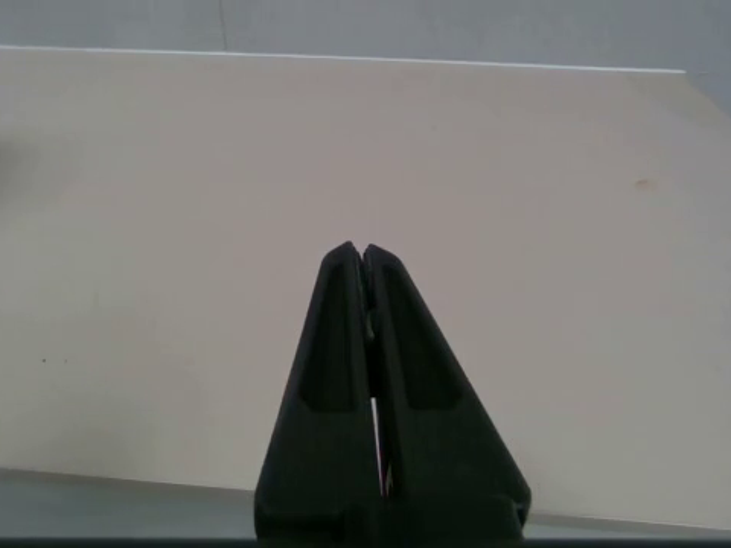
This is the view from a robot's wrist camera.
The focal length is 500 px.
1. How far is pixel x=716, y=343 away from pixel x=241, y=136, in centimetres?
~42 cm
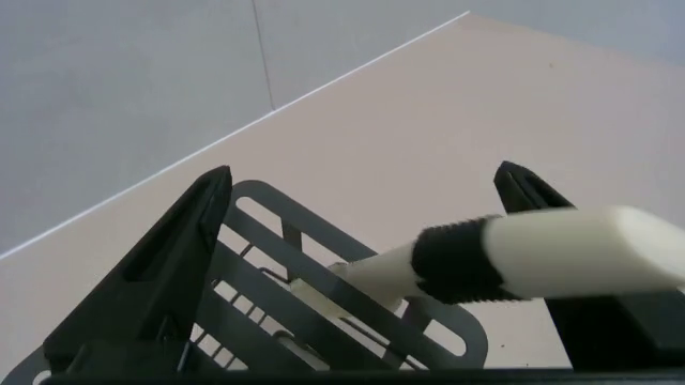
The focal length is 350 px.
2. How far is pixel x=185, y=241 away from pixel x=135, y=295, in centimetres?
~2 cm
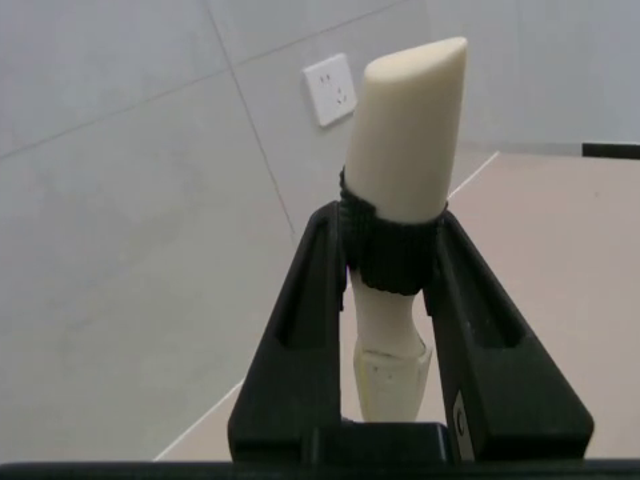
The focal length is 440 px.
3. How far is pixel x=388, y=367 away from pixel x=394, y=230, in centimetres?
~5 cm
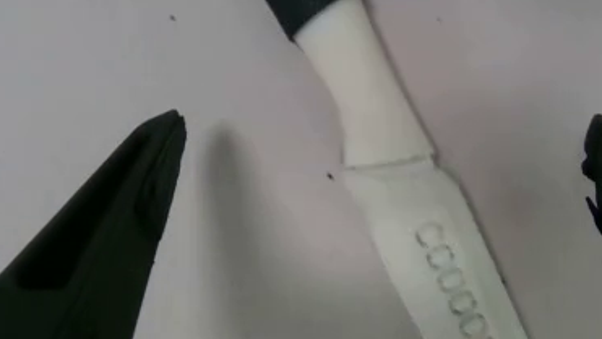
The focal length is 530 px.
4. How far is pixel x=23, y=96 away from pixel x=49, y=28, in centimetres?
~2 cm
